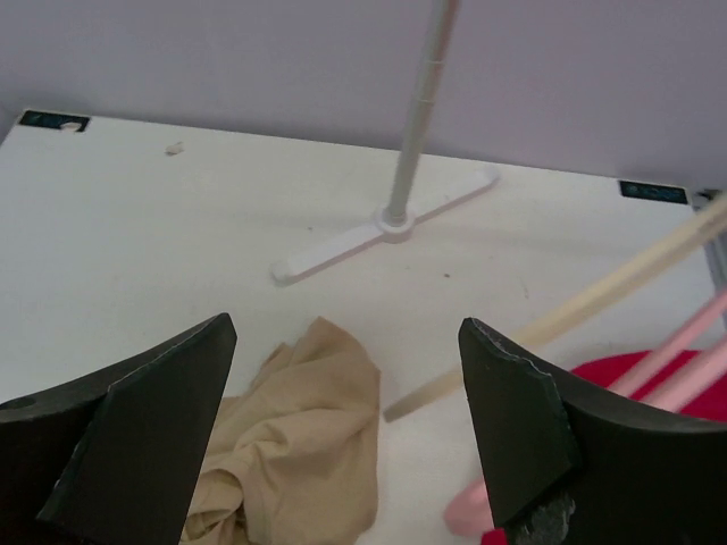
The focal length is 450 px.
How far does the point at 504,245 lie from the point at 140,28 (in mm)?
587

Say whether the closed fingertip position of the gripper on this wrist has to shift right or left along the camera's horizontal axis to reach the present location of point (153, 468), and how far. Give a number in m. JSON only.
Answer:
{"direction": "left", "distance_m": 0.039}

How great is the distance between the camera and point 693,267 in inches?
25.68

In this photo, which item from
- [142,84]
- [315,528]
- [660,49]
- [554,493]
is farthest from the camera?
[142,84]

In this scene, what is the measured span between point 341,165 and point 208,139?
222mm

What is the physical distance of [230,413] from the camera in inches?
20.19

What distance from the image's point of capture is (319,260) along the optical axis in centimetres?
60.8

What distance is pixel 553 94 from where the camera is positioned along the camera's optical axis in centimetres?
61.1

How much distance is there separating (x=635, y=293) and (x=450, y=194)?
11.76 inches

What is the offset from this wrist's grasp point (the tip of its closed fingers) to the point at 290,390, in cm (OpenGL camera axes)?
(-7.3, -10.3, -32.9)

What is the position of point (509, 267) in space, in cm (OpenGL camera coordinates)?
(20.8, 1.7, -63.7)

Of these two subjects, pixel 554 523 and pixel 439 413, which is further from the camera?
pixel 439 413

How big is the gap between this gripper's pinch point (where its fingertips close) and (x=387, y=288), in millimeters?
466

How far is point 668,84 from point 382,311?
1.572 ft

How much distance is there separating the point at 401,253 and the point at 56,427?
58.6 centimetres

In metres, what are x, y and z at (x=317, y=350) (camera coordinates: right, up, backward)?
(-0.054, -0.083, -0.522)

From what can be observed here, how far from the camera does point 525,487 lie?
0.306 feet

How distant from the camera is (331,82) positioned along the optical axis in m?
0.64

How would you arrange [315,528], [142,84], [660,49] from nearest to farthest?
[315,528] < [660,49] < [142,84]

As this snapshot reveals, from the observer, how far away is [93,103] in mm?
713

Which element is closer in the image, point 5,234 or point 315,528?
point 315,528

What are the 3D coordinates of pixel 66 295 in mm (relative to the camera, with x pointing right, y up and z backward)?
(-397, -22, -588)

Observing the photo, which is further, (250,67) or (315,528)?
(250,67)

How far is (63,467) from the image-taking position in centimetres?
6.7

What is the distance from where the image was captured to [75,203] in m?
0.65

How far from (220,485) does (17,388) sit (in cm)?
32.3

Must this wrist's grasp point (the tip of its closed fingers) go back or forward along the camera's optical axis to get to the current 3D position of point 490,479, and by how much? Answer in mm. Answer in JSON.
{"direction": "back", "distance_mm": 30}
